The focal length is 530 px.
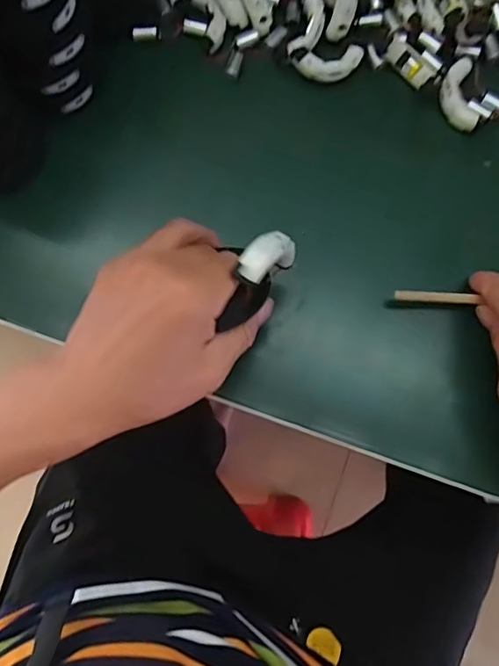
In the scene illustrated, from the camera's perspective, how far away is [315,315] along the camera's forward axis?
379 millimetres

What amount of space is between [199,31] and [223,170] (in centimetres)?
10.7

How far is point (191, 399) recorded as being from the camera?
30.5 centimetres

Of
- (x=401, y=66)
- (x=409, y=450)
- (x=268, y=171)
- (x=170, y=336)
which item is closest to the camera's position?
(x=170, y=336)

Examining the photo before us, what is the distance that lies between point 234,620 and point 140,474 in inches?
7.93

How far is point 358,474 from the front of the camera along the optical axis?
1029mm

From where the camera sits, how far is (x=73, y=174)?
434mm

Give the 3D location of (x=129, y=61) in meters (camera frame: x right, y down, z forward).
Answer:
(-0.094, -0.213, 0.414)

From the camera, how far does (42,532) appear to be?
20.13 inches

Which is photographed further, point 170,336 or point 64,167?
point 64,167

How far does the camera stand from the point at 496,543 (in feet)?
1.91

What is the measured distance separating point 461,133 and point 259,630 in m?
0.44

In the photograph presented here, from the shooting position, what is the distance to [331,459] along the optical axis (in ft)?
3.59

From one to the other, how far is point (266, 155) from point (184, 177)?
0.244ft

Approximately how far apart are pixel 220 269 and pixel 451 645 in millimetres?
471

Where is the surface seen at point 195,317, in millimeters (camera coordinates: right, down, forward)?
(-29, -8, 283)

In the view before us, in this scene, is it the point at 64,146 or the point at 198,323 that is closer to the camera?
the point at 198,323

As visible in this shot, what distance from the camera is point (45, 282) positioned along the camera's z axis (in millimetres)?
482

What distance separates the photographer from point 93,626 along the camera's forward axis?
1.360 feet

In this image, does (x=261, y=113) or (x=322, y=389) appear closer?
(x=322, y=389)

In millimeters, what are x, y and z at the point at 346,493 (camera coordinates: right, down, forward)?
(191, 315, 1035)

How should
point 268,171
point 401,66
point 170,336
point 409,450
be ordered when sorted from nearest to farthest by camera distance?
point 170,336
point 409,450
point 401,66
point 268,171
